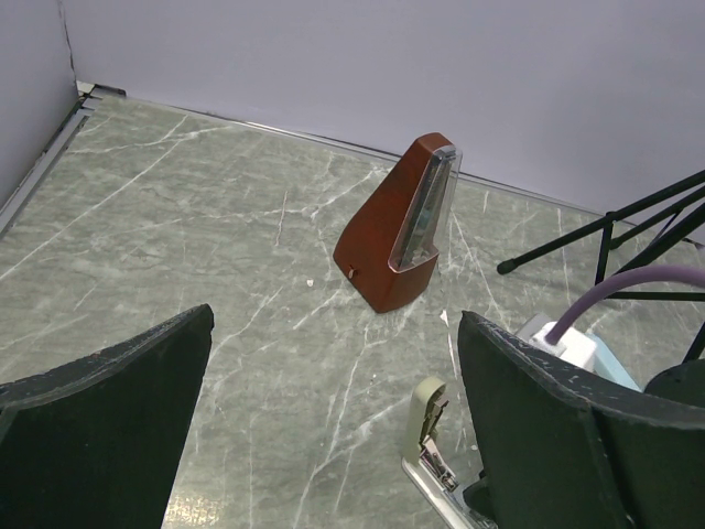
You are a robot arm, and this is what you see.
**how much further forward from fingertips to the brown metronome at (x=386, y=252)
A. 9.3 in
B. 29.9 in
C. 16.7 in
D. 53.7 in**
A. 9.3 in

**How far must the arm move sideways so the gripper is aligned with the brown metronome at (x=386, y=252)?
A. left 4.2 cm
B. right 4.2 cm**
B. right 4.2 cm

